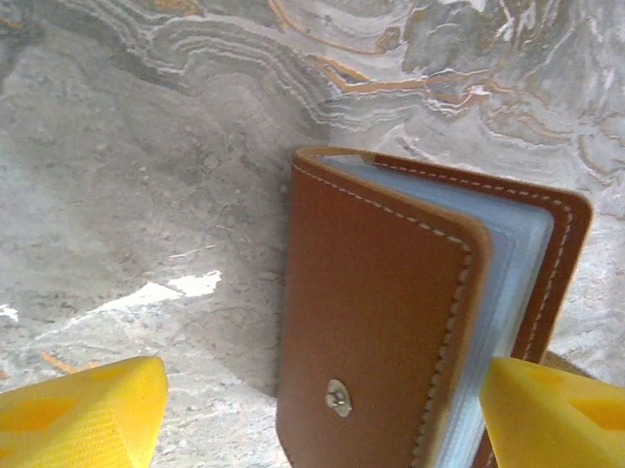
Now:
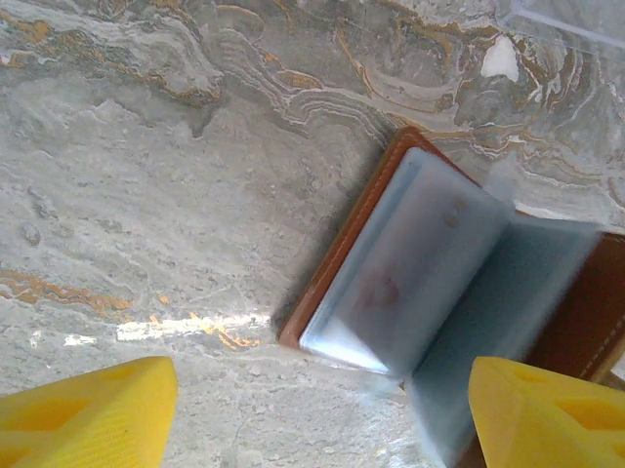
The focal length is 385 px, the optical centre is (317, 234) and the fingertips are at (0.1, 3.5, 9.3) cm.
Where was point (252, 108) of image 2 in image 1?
[88, 48]
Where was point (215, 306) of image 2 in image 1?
[79, 339]
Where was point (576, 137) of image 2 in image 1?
[549, 87]
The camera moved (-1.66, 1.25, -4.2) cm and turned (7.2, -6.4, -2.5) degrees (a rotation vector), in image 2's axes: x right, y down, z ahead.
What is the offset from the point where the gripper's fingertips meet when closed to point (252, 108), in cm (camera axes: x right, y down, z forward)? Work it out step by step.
In image 1: (88, 48)
Lens distortion: small
Corrected for the turn = (88, 48) rotated by (-7.2, 6.4, 2.5) degrees = (159, 105)
Parallax in x = 159 − 252 = -93 px
Pixels from centre = 159 − 317 = -158 px
Depth = (focal length × move right − pixels from centre × move ahead) / parallax = (385 × (-1.66) − (-158) × (-4.2)) / (-93) = (-639.1 − 663.6) / (-93) = -1302.7 / (-93) = 14.0 cm
Right of the camera = (x − centre x) × depth / focal length = (252 − 317) × 14.0 / 385 = -2.4 cm
Down from the camera = (y − centre y) × depth / focal length = (108 − 234) × 14.0 / 385 = -4.6 cm
Offset = (right, down, depth) − fingertips = (-2.4, -4.6, 14.0) − (0.1, 3.5, 9.3) = (-2.5, -8.1, 4.7) cm
Between the fingers? no
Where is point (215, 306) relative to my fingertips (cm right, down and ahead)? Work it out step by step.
In image 1: (79, 339)
Lens distortion: small
Corrected for the turn = (79, 339) rotated by (-7.2, 6.4, 2.5) degrees = (122, 375)
Parallax in x = 122 − 215 = -93 px
Pixels from centre = 122 − 317 = -195 px
Depth = (focal length × move right − pixels from centre × move ahead) / parallax = (385 × (-1.66) − (-195) × (-4.2)) / (-93) = (-639.1 − 819) / (-93) = -1458.1 / (-93) = 15.7 cm
Right of the camera = (x − centre x) × depth / focal length = (215 − 317) × 15.7 / 385 = -4.2 cm
Down from the camera = (y − centre y) × depth / focal length = (306 − 234) × 15.7 / 385 = 2.9 cm
Offset = (right, down, depth) − fingertips = (-4.2, 2.9, 15.7) − (0.1, 3.5, 9.3) = (-4.3, -0.6, 6.4) cm
Between the fingers? no
